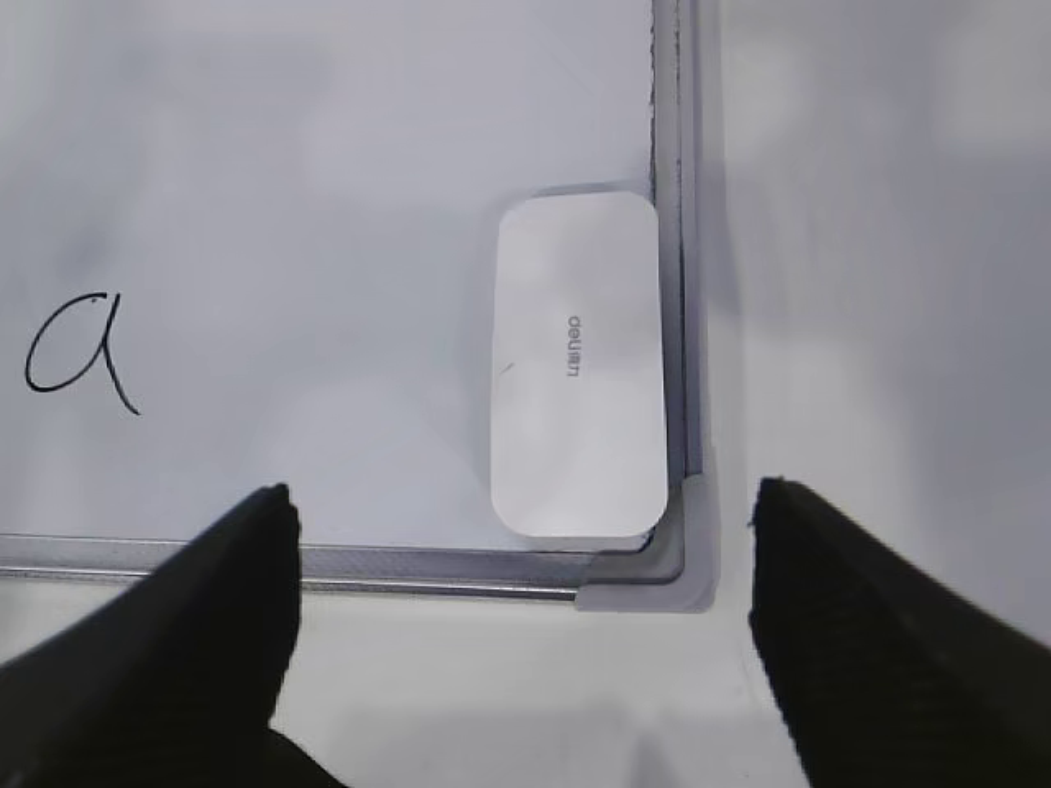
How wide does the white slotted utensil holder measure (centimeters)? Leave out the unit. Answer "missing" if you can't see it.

missing

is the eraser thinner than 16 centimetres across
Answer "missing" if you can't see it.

Yes.

